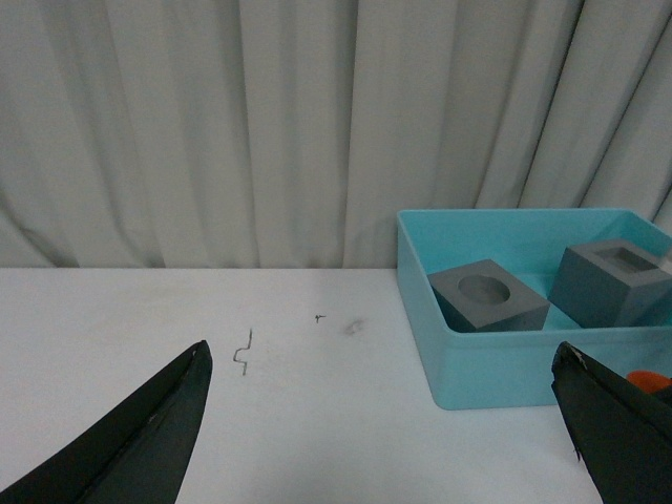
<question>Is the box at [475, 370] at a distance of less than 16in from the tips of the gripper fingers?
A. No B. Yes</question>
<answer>B.</answer>
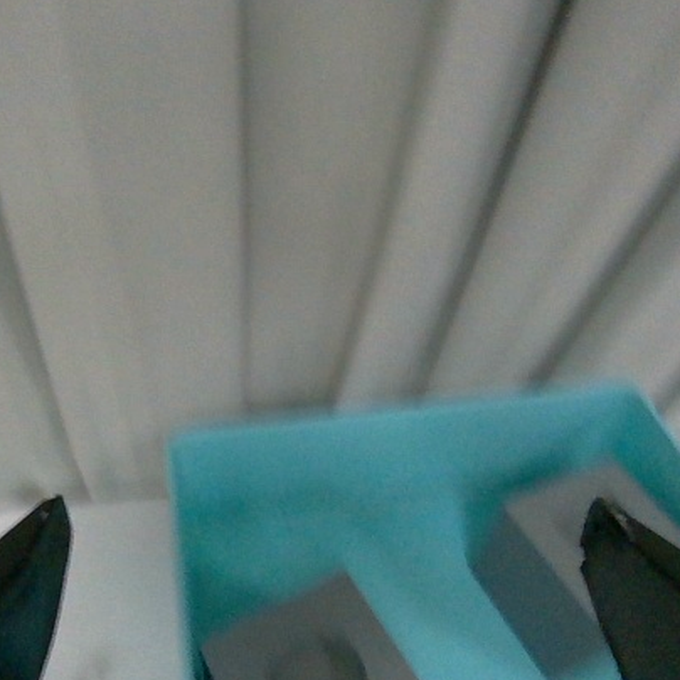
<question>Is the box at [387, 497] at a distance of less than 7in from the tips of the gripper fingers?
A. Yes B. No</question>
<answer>B.</answer>
